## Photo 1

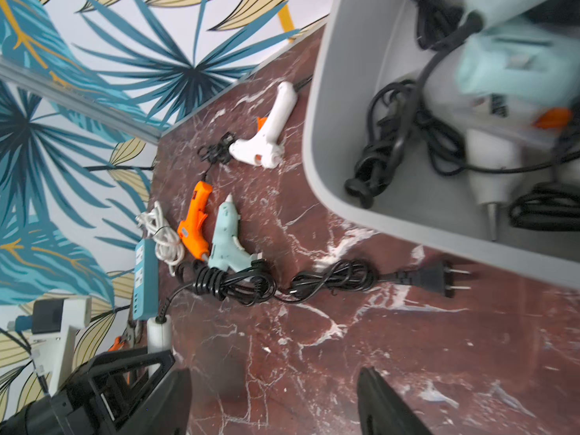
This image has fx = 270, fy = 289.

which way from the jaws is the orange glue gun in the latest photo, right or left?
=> Left
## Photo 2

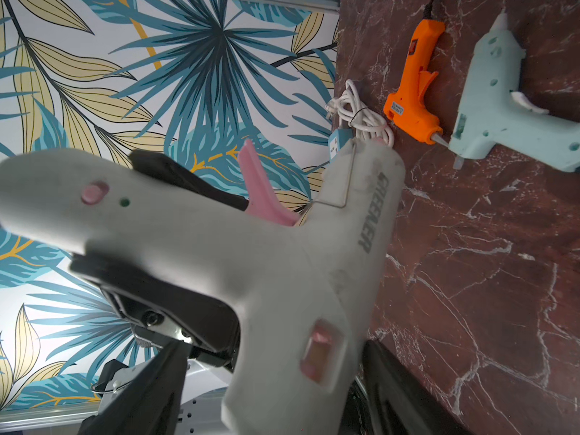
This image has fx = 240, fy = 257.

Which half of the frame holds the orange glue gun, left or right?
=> Right
